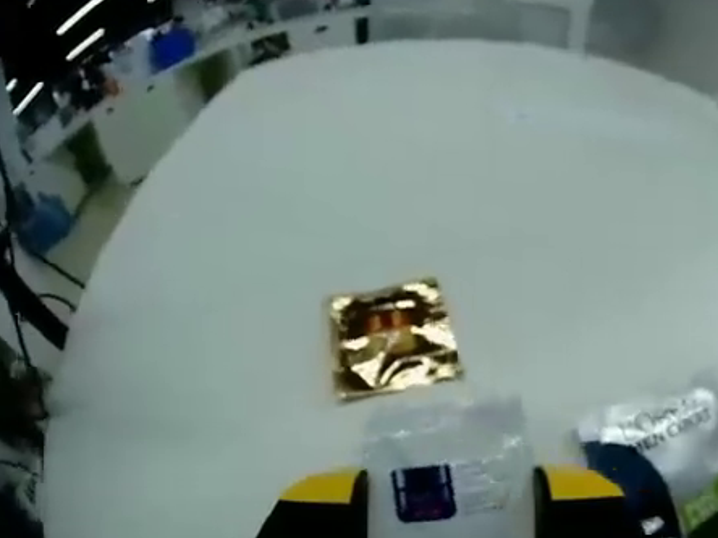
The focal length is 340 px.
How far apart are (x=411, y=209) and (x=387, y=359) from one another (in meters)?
0.12

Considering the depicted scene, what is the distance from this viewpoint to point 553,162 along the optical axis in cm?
26.8

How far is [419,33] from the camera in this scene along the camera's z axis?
0.81 m

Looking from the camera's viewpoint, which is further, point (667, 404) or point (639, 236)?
point (639, 236)

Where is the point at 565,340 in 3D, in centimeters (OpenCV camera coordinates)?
(10.7, 3.5, 15.3)

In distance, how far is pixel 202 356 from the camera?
0.611ft

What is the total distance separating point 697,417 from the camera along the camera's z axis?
0.10 m

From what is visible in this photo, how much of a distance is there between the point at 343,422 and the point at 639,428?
0.15 m

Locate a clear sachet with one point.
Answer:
(442, 475)

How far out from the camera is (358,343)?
174 mm

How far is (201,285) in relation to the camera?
22.7 cm

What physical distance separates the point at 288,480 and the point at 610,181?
1.094 feet

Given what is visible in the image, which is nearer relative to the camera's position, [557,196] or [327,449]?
[327,449]

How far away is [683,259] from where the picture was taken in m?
0.17

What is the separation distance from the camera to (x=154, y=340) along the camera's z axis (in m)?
0.20

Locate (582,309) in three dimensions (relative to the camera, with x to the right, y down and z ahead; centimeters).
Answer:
(12.5, 2.0, 16.3)

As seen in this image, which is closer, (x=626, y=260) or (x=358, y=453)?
(x=358, y=453)

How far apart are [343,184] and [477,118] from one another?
7.13 inches

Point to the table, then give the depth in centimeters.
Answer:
(536, 202), 22.9 centimeters
